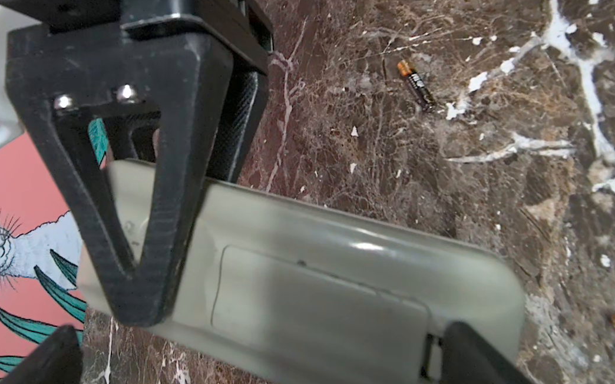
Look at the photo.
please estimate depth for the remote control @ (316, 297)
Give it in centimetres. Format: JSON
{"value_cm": 11.3}

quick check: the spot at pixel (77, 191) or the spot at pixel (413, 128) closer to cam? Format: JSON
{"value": "spot at pixel (77, 191)"}

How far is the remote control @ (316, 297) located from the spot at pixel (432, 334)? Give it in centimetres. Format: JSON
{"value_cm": 2.9}

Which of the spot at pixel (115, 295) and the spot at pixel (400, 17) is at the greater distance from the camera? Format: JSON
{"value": "spot at pixel (400, 17)"}

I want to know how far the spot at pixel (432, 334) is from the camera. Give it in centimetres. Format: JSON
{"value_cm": 10.9}

